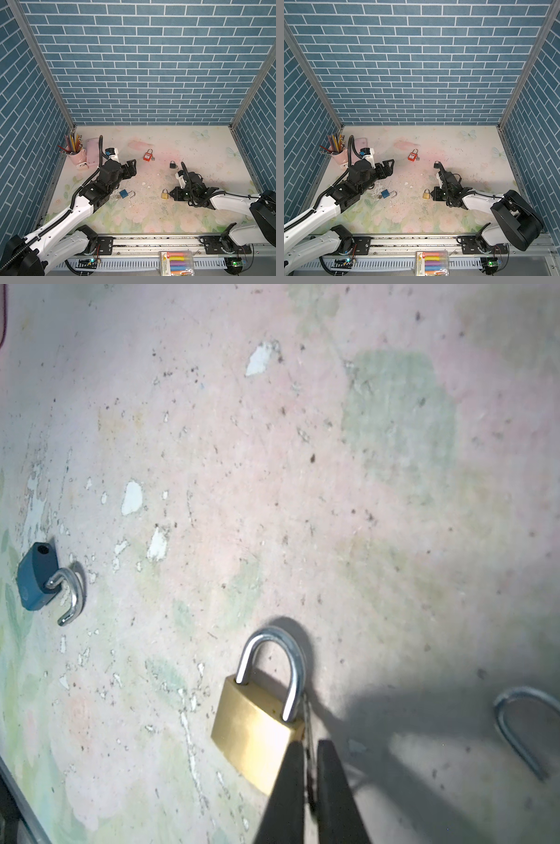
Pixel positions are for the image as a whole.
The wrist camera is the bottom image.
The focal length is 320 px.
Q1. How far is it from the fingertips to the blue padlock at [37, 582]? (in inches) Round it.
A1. Roughly 9 inches.

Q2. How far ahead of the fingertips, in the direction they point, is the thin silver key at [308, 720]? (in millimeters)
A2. Roughly 16 millimeters.

